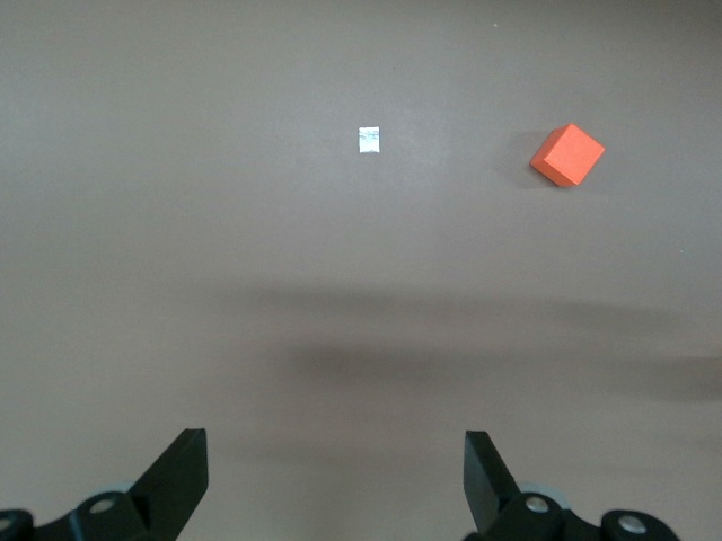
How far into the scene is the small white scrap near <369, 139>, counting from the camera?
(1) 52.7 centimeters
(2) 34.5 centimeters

1

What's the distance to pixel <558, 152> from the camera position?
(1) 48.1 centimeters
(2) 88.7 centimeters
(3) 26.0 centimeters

1

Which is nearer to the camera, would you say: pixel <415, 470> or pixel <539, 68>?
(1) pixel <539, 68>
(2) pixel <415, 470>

1

